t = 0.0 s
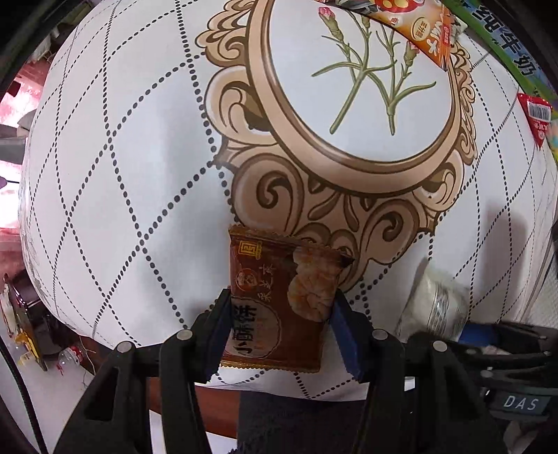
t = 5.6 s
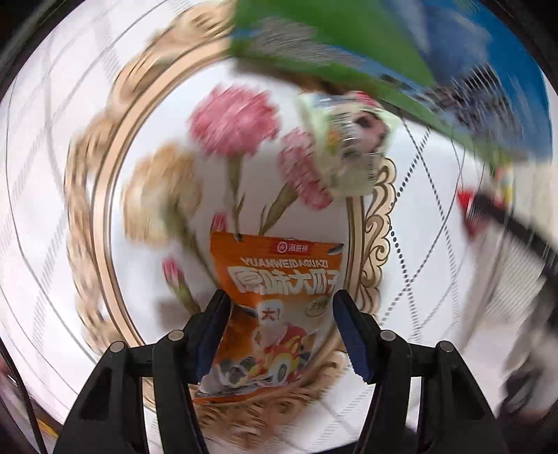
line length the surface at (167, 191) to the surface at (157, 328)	7.5 centimetres
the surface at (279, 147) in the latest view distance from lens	10.4 centimetres
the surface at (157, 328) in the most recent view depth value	10.0 centimetres
